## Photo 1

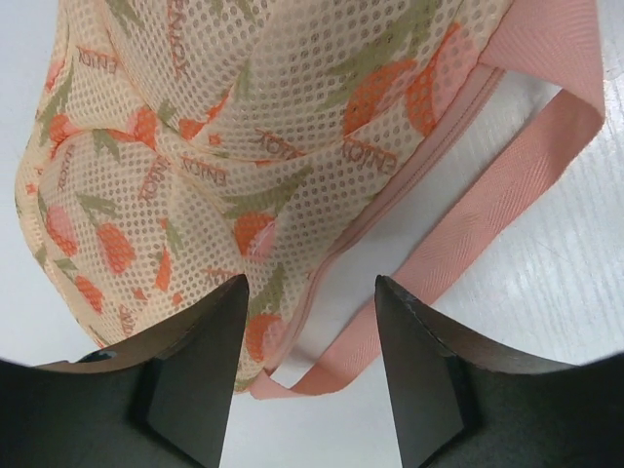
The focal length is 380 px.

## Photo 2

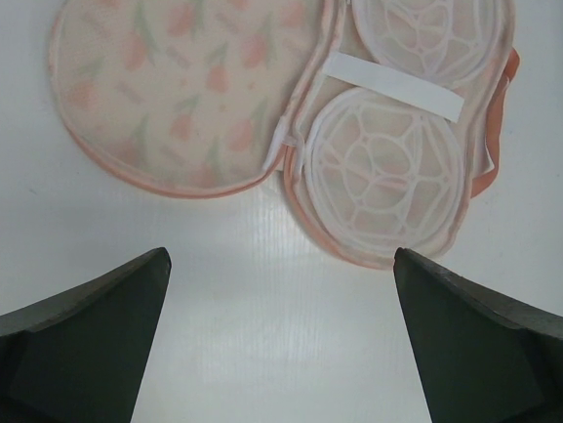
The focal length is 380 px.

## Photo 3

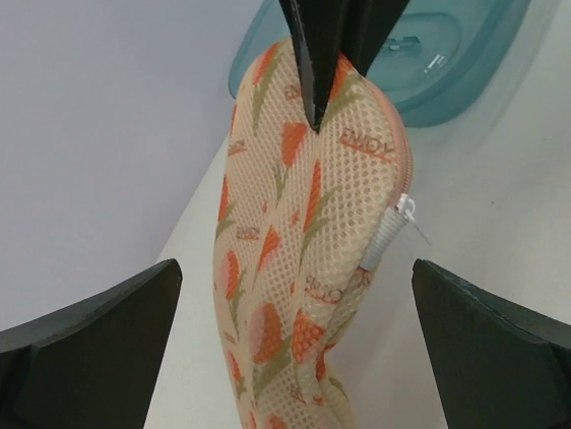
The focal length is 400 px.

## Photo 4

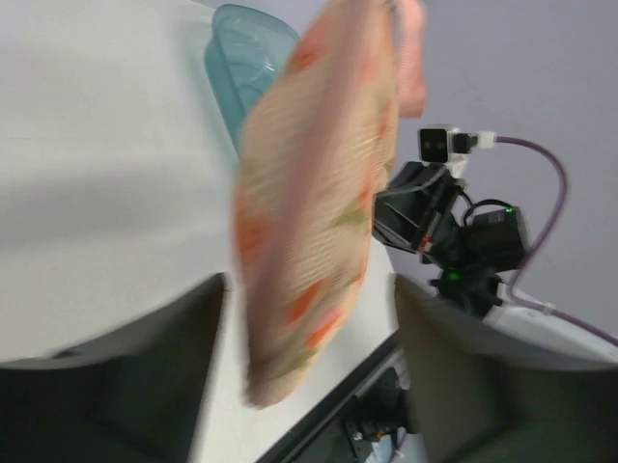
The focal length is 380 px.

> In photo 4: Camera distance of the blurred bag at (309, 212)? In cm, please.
10.6 cm
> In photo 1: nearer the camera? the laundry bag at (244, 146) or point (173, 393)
point (173, 393)
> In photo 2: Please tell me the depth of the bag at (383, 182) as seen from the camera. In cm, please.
35.4 cm
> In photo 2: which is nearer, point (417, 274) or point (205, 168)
point (417, 274)
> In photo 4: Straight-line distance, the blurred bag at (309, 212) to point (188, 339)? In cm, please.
4.7 cm
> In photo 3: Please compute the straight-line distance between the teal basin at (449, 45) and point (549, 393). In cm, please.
41.1 cm
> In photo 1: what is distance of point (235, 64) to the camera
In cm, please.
11.3 cm
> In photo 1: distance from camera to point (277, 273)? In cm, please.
15.1 cm
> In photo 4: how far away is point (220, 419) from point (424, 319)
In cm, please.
44.0 cm
